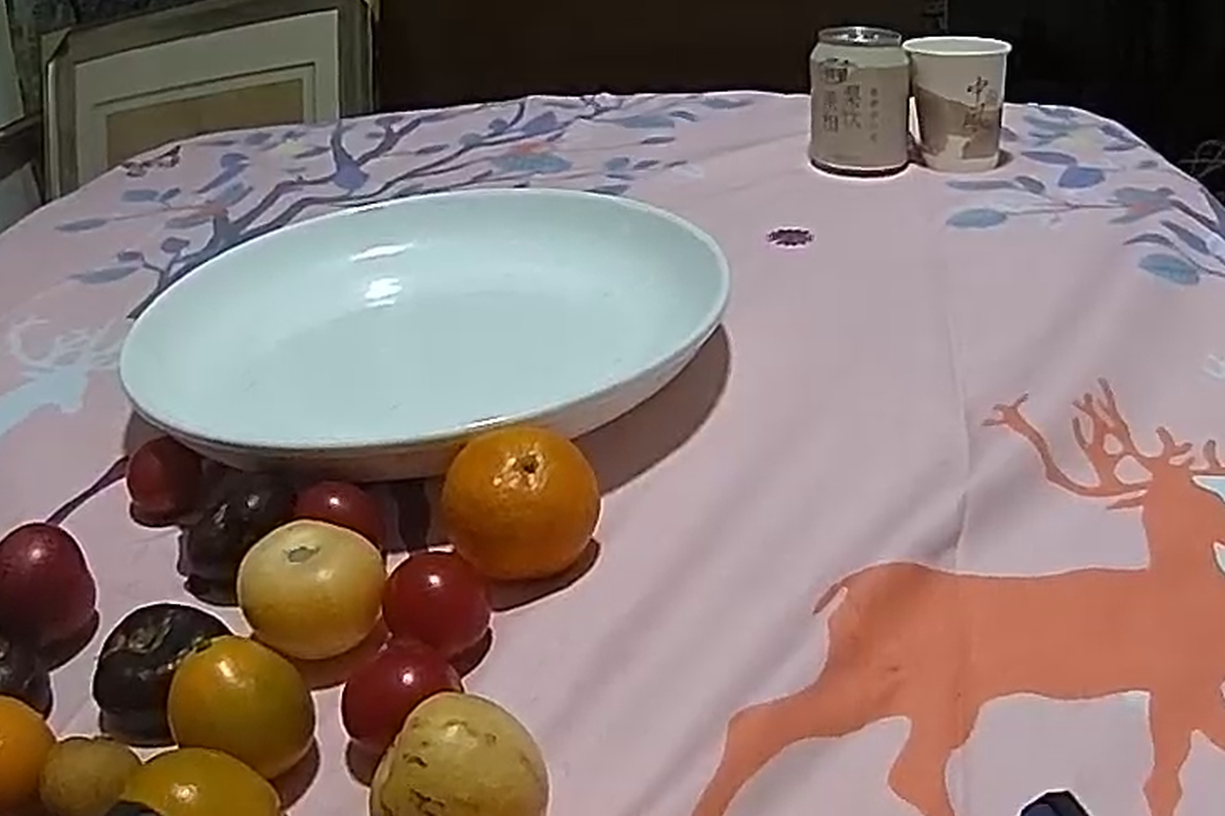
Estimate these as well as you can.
Query: In a depth map where nearer surfaces are rendered brighter, which of the paper cup or the small orange located at (514, 506) would appear brighter? Return JSON.
Result: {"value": "the small orange"}
Query: If the paper cup were perfectly sharp in this shot, would any blur on the small orange located at (514, 506) come from it being behind the focus or in front of the focus? Return JSON.
Result: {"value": "in front of the focus"}
Query: Within the frame, could more equal-width items be lined up side by side to the right of the paper cup than to its left? Return JSON.
Result: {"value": "no"}
Query: If every pixel's y is replaced by the image height minus y, which side of the small orange located at (514, 506) does the paper cup land on, left or right? Return JSON.
Result: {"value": "right"}
